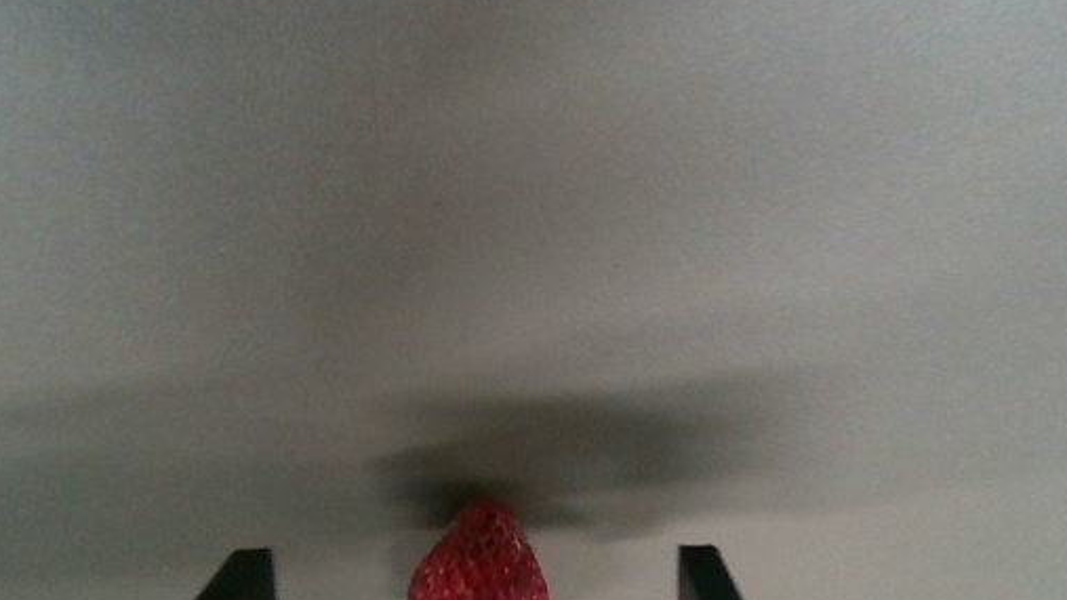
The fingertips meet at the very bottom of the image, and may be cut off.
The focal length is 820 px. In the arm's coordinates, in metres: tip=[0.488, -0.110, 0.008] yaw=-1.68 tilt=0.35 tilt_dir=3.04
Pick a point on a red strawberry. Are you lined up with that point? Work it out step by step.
Red strawberry: at (476, 590)
Where the gripper would land: (477, 575)
Gap right in the picture ≈ 0.000 m
Gap up in the picture ≈ 0.002 m
Picture right, in the arm's axes = (cos(yaw), sin(yaw)) = (cos(-1.68), sin(-1.68)) = (-0.109, -0.994)
Picture up, in the arm's axes = (-sin(yaw), cos(yaw)) = (0.994, -0.109)
Move = gap right · picture right + gap up · picture up = 0.000 · (-0.109, -0.994) + 0.002 · (0.994, -0.109) = (0.002, 0.000) m
Target = tip + move = (0.488, -0.110) + (0.002, 0.000) = (0.490, -0.110) m
Distance to move = √(0.002² + 0.000²) = 0.002 m
Lined up (within 0.02 m)? 0.002 < 0.02, so yes
